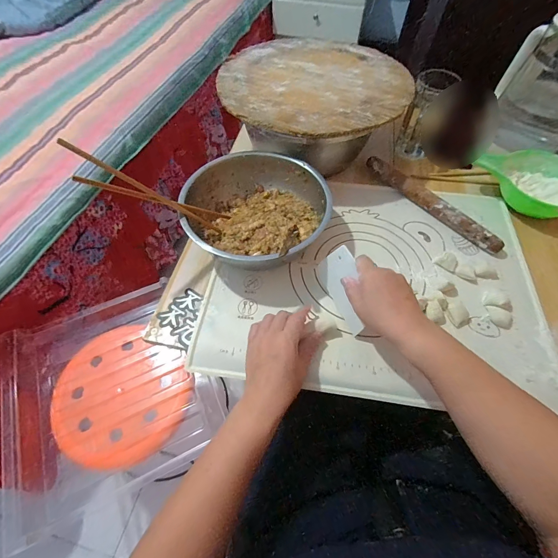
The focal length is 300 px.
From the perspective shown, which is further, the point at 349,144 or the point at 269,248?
the point at 349,144

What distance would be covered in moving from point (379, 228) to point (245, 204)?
0.808ft

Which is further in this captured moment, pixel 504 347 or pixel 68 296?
pixel 68 296

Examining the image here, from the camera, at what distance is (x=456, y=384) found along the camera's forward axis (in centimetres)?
30.1

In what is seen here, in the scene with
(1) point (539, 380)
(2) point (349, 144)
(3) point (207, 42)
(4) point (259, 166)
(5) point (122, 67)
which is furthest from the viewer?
(3) point (207, 42)

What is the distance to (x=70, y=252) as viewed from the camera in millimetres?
688

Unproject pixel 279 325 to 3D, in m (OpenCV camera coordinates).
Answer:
(0.001, 0.058, 0.379)

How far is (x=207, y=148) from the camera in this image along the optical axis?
121.4 cm

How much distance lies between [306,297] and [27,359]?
0.588 meters

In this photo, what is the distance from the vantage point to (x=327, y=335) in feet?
1.391

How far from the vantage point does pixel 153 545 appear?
270mm

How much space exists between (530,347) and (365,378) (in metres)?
0.241

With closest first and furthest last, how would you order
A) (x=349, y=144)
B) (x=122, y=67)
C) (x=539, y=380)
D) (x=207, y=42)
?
(x=539, y=380) < (x=349, y=144) < (x=122, y=67) < (x=207, y=42)

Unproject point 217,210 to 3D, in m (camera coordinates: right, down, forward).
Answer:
(-0.112, -0.124, 0.544)

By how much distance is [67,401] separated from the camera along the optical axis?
58.8 cm

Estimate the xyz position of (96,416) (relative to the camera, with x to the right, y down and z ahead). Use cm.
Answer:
(-35.4, 26.8, 58.7)

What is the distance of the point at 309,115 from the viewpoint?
49.9 centimetres

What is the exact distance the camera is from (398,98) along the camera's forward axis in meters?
0.521

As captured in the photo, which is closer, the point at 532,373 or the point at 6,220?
the point at 532,373

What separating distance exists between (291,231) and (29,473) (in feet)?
2.034

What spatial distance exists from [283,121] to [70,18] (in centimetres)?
115.1

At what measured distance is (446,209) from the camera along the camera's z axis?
0.527 metres

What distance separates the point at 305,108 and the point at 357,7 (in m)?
1.340
